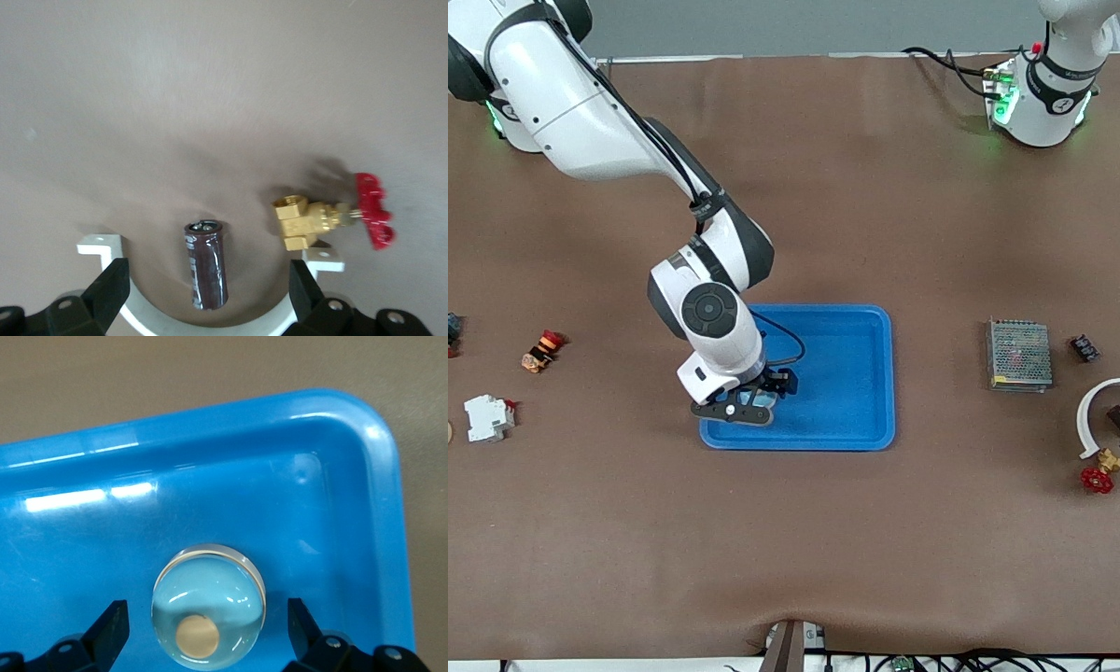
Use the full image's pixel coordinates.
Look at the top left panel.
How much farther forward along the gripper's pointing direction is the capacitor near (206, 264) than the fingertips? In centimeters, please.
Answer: 2.9 cm
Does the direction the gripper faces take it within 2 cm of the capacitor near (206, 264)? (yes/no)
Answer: yes
